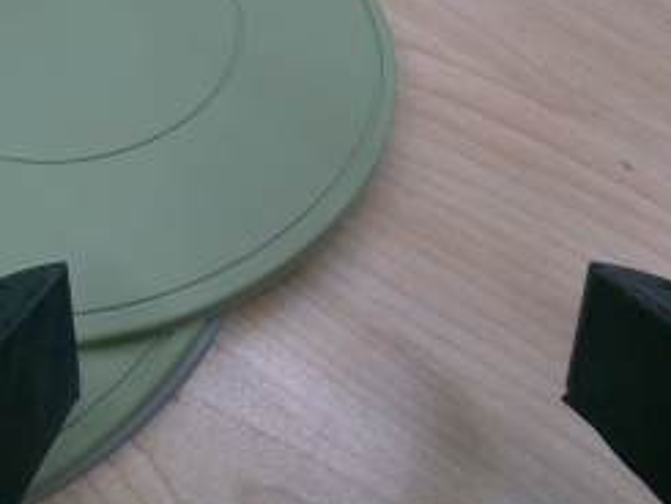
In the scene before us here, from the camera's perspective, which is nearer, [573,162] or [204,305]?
[204,305]

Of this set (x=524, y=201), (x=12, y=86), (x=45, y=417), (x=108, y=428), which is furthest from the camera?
(x=524, y=201)

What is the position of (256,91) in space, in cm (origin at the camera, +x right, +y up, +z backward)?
(-1.9, 3.8, -13.9)

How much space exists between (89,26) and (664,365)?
13.5 centimetres

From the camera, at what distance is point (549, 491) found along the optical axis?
121mm

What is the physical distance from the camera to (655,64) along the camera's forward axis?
0.617 ft

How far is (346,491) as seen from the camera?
113 mm

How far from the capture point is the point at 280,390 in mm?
120

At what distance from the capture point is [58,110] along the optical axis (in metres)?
0.125

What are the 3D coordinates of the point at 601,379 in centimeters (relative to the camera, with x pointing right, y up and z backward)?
(3.8, -1.8, -9.0)

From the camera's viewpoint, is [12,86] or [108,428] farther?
[12,86]

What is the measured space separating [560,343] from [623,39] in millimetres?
108

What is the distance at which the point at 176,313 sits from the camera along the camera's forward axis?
112 mm

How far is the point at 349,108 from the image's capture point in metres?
0.142

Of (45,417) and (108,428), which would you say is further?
(108,428)

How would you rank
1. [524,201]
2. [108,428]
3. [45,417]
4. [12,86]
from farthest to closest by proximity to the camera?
1. [524,201]
2. [12,86]
3. [108,428]
4. [45,417]

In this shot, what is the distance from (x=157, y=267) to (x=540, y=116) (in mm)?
113

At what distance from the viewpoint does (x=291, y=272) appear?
0.133 metres

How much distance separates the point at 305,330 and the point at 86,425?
4.7 cm

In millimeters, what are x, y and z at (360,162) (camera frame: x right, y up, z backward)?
(5, 20, -136)

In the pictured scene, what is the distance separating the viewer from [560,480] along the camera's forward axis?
0.122 meters

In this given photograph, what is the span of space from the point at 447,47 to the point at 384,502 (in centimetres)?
12.5

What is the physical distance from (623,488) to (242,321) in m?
0.083
